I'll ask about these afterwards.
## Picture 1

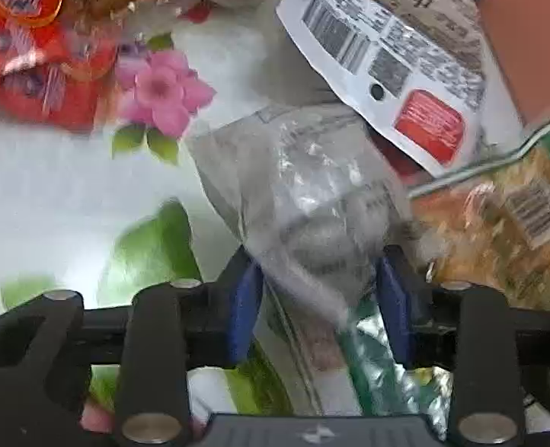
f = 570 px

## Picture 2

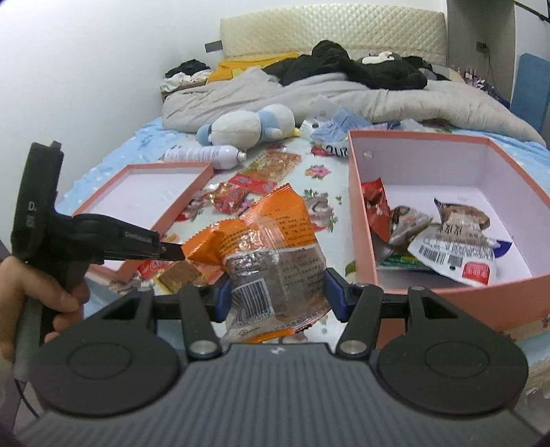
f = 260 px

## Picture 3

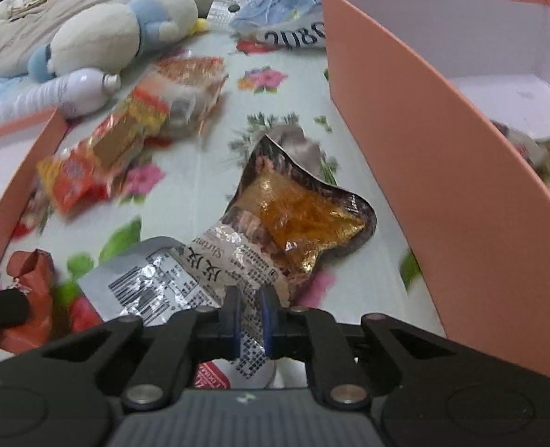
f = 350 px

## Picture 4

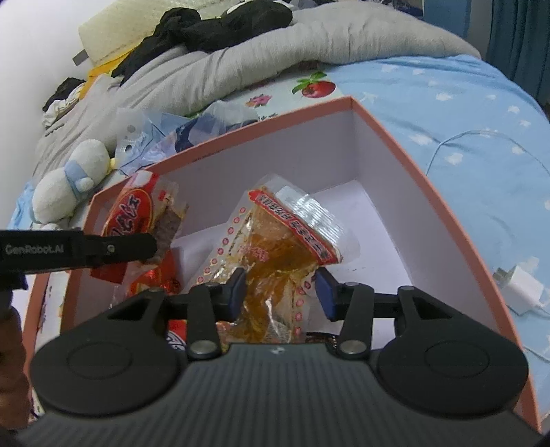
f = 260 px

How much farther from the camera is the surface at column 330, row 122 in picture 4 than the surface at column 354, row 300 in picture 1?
9.3 cm
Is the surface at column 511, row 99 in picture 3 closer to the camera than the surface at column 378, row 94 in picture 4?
yes
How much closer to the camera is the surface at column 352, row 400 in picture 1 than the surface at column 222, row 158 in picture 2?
38.2 cm
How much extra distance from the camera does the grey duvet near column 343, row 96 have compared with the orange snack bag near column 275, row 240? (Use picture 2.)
58.0 cm
